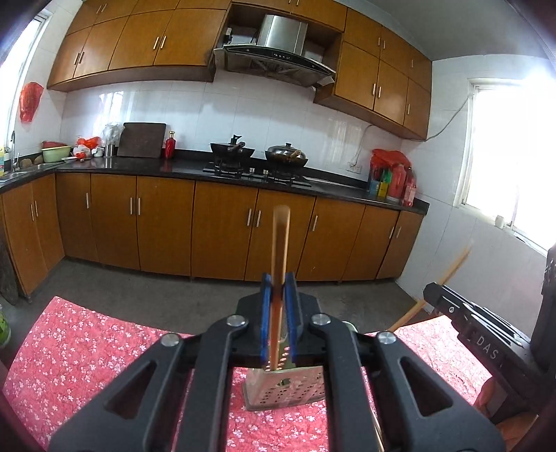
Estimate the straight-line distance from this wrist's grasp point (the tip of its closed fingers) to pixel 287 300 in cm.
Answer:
3.7

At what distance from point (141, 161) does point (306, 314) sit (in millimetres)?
1645

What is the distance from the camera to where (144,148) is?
1.399 m

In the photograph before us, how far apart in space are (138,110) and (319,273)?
2.035 metres

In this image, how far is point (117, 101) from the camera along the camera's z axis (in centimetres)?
123.0

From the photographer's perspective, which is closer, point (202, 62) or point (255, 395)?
point (255, 395)

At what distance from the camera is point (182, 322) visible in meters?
1.048

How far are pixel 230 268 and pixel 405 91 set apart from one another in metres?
2.108

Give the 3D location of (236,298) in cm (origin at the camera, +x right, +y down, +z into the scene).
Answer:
(-27.2, 47.6, 136.4)

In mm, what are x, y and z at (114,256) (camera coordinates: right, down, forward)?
(-1150, 206, 1174)

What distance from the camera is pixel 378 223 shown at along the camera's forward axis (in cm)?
154.9

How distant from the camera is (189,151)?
5.111ft

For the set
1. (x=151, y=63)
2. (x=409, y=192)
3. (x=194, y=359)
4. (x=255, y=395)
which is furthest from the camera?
(x=409, y=192)

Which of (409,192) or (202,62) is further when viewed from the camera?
(409,192)

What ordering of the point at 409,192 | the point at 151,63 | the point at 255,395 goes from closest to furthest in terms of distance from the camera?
the point at 255,395
the point at 151,63
the point at 409,192

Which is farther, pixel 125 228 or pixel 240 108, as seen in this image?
pixel 240 108

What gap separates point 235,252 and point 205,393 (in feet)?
4.468

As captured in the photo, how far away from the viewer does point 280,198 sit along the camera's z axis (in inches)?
51.28

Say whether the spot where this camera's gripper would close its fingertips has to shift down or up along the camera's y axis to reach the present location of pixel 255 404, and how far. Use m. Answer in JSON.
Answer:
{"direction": "down", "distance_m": 0.203}

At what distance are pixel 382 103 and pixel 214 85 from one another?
1391 millimetres

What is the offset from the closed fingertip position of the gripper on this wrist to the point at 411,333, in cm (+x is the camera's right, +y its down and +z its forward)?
(34.9, 24.1, 29.3)

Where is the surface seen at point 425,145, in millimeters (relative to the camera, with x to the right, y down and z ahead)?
(1470, -806, 1632)

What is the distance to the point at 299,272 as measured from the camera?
155.9cm

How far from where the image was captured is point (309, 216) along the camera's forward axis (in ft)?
4.573

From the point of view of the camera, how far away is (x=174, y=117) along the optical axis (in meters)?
1.432

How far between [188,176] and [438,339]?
133.8 centimetres

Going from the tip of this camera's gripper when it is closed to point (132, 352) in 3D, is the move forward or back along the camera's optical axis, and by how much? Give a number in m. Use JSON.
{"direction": "forward", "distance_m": 0.117}
